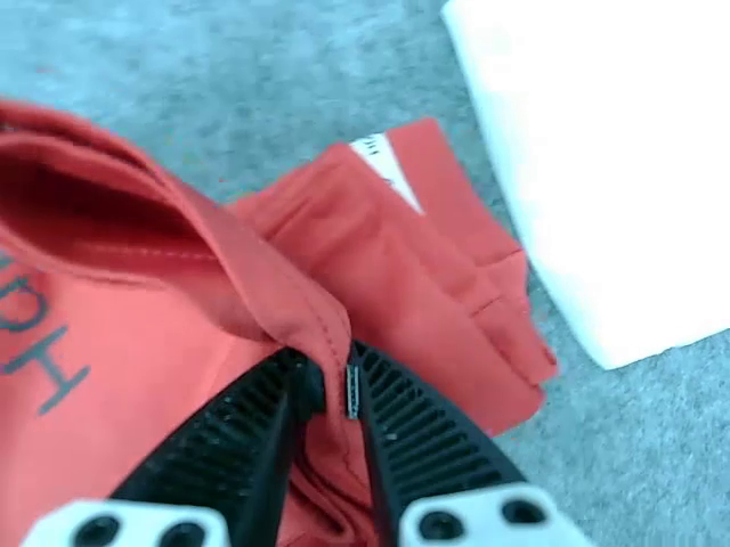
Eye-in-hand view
How much extra distance from the camera does the surface at [566, 292] have compared with the surface at [203, 506]?
About 10.8 cm
Which sits further from the lens, the surface at [568, 333] or the surface at [310, 228]?
The surface at [568, 333]
Need depth of the surface at [321, 227] from the camera.
About 15.3 cm
Is the surface at [542, 318] further back in the scene than the surface at [49, 374]?
Yes
